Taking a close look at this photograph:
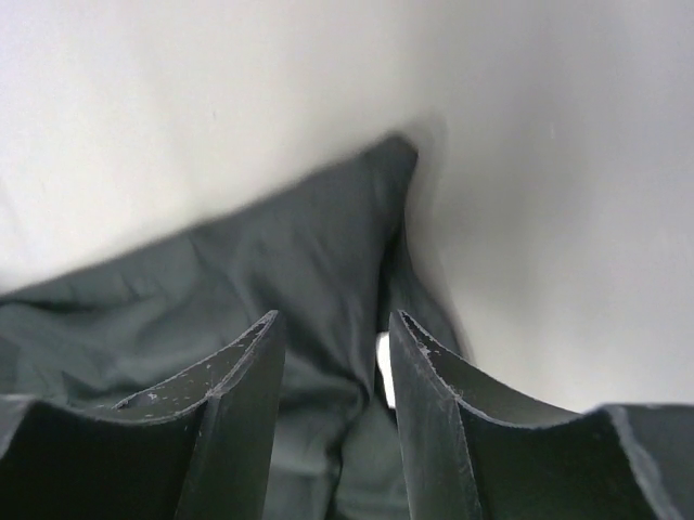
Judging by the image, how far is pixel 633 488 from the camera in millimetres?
31

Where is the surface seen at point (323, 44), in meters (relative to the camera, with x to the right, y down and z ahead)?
(-0.009, -0.084, 0.161)

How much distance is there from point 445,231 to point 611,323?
0.203 feet

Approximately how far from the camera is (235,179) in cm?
19.8

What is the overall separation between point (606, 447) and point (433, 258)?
12.8 centimetres

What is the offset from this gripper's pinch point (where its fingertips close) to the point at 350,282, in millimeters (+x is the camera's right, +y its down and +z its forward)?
(5, -13, 26)

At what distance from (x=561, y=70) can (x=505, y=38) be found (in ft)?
0.07

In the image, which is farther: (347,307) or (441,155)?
(347,307)

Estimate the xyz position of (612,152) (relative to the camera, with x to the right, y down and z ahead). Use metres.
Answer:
(0.079, -0.033, 0.125)

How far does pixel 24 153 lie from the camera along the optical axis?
0.929 feet

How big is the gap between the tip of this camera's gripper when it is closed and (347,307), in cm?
3.0

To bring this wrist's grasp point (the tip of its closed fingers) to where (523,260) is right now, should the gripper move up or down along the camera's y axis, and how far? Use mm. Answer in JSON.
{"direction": "up", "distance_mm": 21}

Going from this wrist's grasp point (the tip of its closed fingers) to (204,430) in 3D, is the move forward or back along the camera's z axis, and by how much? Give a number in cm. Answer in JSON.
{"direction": "back", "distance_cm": 8.8}

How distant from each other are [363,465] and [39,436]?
0.619ft

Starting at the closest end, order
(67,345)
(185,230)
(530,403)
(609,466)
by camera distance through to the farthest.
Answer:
(609,466) → (530,403) → (185,230) → (67,345)

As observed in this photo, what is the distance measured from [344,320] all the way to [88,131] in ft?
0.62

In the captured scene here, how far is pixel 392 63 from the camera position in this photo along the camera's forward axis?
15.0cm

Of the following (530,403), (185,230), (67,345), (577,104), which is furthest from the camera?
(67,345)

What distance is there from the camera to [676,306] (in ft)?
0.42

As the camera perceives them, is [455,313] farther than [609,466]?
Yes

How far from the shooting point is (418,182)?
15.6 centimetres

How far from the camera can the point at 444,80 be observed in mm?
143

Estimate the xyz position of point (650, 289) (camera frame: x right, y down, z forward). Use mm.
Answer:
(93, 8, 130)

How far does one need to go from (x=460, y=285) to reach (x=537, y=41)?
8.3 cm

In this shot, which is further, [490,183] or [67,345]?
[67,345]

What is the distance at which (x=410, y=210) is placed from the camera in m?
0.16

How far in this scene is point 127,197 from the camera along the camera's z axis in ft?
0.79
